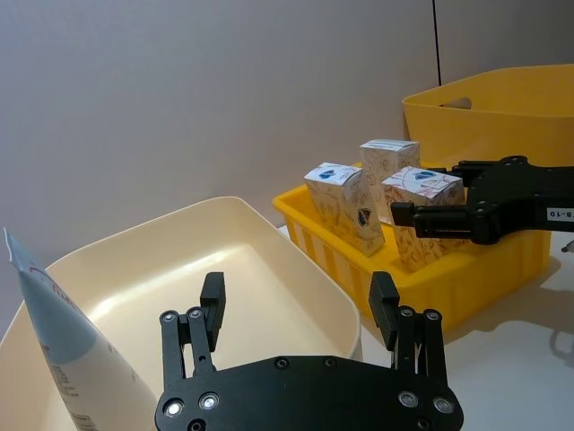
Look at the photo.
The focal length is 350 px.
Looking at pixel [26, 171] and pixel [245, 378], what sits nearer the lens is pixel [245, 378].
Along the depth axis, pixel [217, 163] lies beyond pixel [77, 373] by 11.1 inches.
Pixel [190, 136] and pixel [77, 373] are 12.5 inches apart.
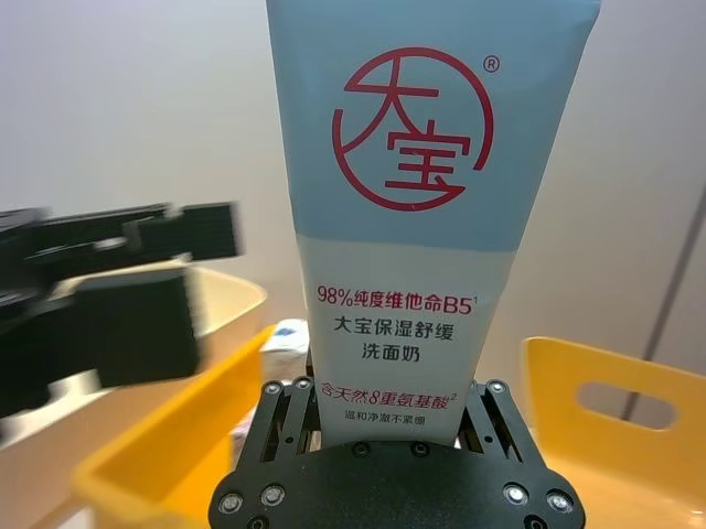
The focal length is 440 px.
Looking at pixel [503, 507] and pixel [250, 87], what sits nearer the lens is pixel [503, 507].
Pixel [245, 256] and pixel [432, 205] are 17.7 inches apart.
